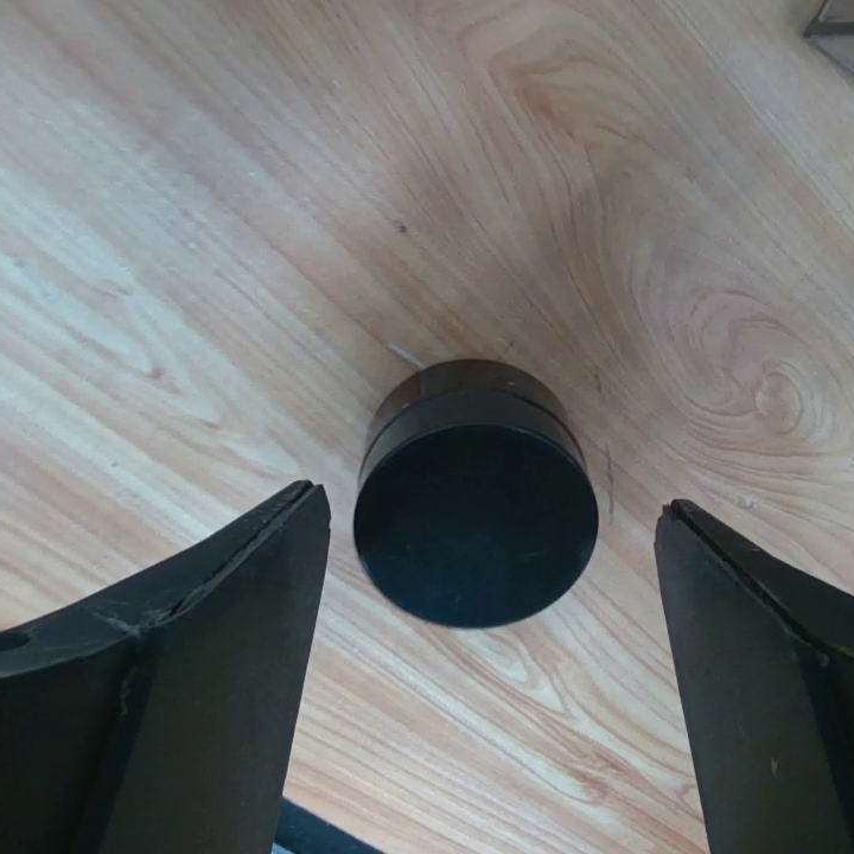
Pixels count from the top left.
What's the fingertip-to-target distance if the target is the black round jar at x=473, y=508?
1.3 cm
